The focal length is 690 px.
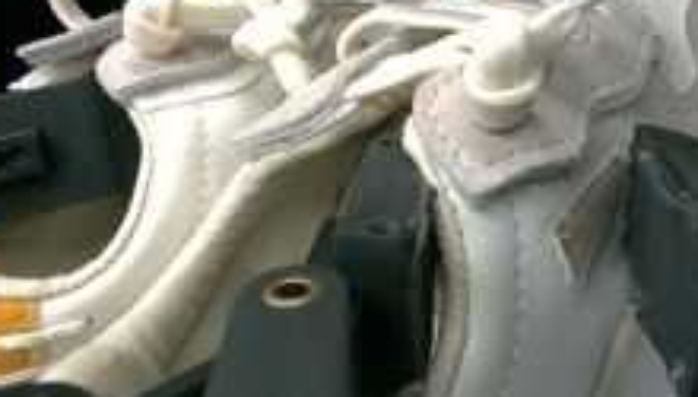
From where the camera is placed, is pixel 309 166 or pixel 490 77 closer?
pixel 490 77

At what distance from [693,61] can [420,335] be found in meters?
0.08

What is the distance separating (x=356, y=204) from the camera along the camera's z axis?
3.20 inches

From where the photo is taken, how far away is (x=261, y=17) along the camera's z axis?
0.476 ft

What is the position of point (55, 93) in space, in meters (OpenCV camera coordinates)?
(-0.053, -0.020, 0.138)

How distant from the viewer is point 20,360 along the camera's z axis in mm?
143

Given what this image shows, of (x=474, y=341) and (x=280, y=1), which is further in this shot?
(x=280, y=1)

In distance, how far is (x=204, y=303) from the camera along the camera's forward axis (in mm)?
121

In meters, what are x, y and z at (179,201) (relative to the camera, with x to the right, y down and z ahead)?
(-0.029, 0.000, 0.128)

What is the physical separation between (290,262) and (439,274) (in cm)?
5.1

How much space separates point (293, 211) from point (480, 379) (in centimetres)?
5.4

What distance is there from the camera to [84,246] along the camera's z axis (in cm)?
18.4

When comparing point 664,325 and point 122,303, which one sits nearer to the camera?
point 664,325

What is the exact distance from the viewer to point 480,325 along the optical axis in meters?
0.08

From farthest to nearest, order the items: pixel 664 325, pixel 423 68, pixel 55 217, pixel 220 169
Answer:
pixel 55 217 > pixel 220 169 > pixel 423 68 > pixel 664 325

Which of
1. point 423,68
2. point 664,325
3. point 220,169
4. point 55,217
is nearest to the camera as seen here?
point 664,325

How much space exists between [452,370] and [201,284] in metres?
0.05

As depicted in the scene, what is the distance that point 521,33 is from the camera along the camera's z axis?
85 millimetres

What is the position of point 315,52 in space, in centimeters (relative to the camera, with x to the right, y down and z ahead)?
(-0.7, -3.1, 14.7)

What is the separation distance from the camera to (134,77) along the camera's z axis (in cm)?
13.7

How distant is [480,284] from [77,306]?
0.07 metres

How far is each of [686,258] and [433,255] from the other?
0.097 ft

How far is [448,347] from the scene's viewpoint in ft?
0.28
